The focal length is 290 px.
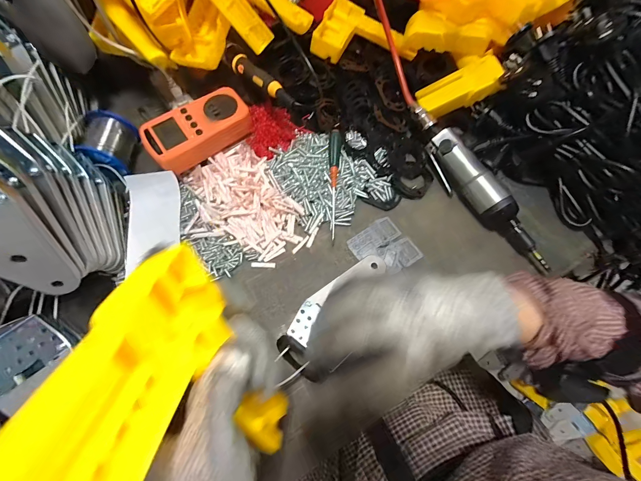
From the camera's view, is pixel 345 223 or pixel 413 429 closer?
pixel 345 223

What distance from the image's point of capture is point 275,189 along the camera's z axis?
1.215ft

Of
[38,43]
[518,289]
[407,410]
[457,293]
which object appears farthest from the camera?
[407,410]

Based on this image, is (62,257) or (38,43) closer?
(62,257)

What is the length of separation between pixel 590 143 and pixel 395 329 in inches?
14.37

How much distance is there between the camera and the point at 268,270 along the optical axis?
1.150 ft

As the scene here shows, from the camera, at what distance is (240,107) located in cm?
36.3

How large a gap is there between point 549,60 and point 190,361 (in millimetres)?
497

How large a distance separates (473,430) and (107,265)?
502 mm

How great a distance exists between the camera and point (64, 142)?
33.2 centimetres

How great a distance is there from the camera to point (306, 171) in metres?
0.38

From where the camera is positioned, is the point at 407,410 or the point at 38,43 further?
the point at 407,410

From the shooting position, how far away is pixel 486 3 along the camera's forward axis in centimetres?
39.4

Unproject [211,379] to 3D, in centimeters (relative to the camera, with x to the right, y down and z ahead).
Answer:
(-5.2, 6.7, 13.9)

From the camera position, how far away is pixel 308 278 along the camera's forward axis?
1.154 feet

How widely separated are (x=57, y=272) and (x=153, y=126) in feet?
0.64

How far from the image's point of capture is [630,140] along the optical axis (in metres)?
0.33

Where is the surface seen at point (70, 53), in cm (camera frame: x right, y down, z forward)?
(-31.6, -23.6, 36.5)

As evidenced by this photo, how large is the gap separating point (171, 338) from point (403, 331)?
13.7 centimetres

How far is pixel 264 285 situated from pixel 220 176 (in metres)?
0.15

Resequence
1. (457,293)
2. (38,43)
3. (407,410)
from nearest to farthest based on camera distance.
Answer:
1. (457,293)
2. (38,43)
3. (407,410)

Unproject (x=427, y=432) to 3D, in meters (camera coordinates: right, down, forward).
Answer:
(0.148, 0.265, 0.399)

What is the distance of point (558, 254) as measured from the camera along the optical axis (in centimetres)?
36.6
